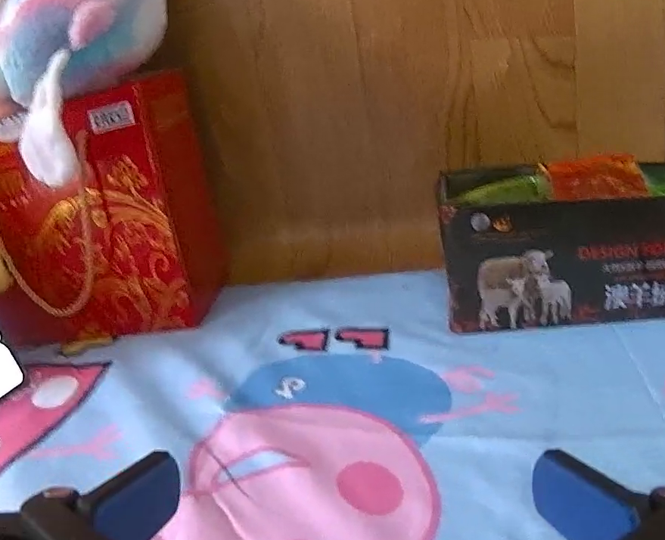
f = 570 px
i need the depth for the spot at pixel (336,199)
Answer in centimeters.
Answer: Its depth is about 49cm.
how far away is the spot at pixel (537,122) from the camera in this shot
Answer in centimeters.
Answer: 44cm.
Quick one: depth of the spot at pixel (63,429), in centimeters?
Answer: I'd say 31cm.
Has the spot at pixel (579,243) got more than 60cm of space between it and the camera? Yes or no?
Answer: no
